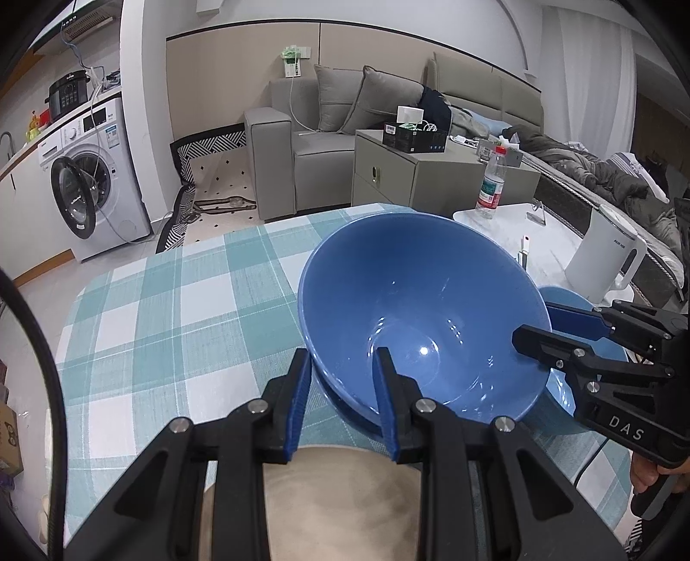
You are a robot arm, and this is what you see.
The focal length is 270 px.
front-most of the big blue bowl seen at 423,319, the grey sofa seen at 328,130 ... The big blue bowl.
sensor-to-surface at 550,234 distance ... 690 mm.
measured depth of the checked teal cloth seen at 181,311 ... 293 mm.
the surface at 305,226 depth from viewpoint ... 438 mm.
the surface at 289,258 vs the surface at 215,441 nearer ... The surface at 215,441.
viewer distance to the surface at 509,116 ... 1919 mm.
